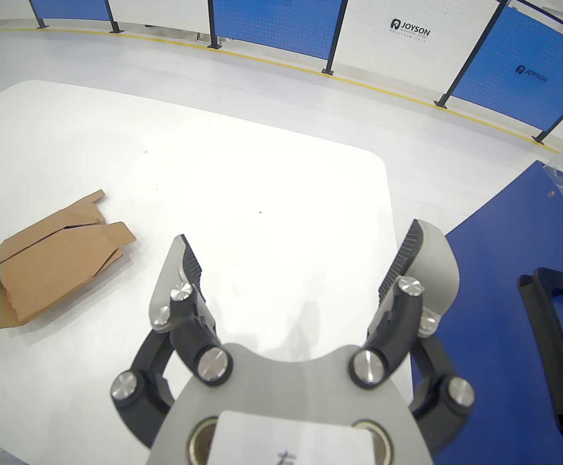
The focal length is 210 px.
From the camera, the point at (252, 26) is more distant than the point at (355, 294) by 7 feet.
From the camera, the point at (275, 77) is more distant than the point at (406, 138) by 1 foot.
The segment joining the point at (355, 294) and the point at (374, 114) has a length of 8 feet.
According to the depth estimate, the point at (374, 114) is 7 feet from the camera.
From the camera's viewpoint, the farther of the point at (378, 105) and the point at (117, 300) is the point at (378, 105).
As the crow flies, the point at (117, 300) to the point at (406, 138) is 8 feet.
